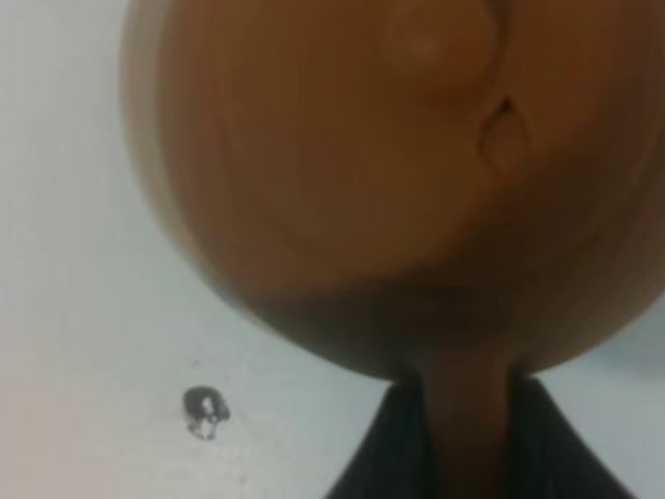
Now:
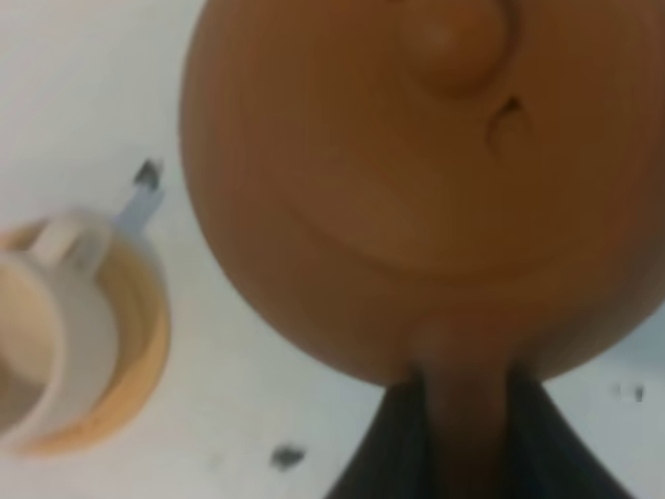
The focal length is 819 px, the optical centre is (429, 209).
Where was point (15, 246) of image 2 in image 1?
out of view
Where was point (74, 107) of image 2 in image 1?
out of view
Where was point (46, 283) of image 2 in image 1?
out of view
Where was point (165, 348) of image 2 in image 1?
out of view
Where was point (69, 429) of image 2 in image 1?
out of view
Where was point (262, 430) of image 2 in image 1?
out of view
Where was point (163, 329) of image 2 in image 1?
out of view
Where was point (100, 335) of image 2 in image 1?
out of view
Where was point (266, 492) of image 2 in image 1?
out of view
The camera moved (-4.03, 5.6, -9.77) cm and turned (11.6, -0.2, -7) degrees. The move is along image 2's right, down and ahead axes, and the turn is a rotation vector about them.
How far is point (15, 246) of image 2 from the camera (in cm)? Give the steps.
Same point in image 1: out of view, so can't triangulate
Estimated depth ~ 25.7 cm
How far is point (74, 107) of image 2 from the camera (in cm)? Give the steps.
Same point in image 1: out of view, so can't triangulate
Estimated depth ~ 26.6 cm
